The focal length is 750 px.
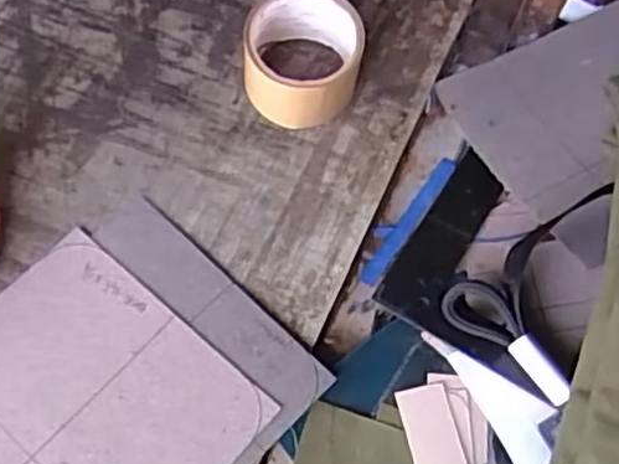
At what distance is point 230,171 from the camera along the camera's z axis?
0.54m

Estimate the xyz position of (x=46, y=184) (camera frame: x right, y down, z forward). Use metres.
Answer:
(-0.189, -0.033, 0.532)

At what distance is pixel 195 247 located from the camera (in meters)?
0.51

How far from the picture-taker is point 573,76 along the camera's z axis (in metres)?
0.61

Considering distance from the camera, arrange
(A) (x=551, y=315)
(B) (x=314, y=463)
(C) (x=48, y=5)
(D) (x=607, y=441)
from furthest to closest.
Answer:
(C) (x=48, y=5)
(A) (x=551, y=315)
(B) (x=314, y=463)
(D) (x=607, y=441)

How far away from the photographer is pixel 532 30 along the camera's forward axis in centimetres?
65.8

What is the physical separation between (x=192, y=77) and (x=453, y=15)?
21.7cm

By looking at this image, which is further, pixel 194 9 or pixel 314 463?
pixel 194 9

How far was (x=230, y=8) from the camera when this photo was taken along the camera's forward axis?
2.013ft

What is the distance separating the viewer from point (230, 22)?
0.61 metres

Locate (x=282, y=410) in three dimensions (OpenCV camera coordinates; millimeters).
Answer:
(-18, 112, 460)

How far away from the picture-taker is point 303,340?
1.607 ft

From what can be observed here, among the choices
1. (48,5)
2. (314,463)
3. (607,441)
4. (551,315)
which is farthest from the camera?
(48,5)

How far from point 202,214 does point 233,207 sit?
22mm

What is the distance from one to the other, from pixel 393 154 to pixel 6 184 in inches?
11.00

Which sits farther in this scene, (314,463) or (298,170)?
(298,170)

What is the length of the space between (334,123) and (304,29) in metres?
0.08

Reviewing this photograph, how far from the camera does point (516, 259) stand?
1.615ft

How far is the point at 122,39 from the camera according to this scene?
1.947 ft

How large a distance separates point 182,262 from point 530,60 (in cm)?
33.6

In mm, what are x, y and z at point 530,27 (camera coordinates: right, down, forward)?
(185, -170, 658)

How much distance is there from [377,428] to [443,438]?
4.2cm
